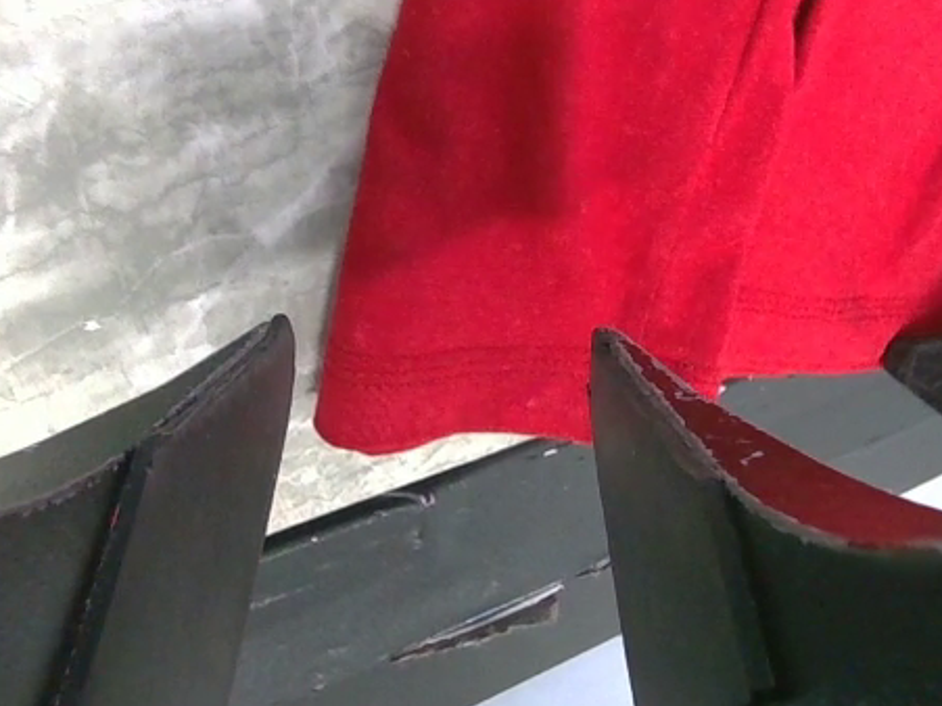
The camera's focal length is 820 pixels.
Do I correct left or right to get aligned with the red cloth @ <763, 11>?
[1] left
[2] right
2
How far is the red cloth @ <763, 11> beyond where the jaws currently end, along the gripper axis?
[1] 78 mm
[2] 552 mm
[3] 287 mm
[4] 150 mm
1
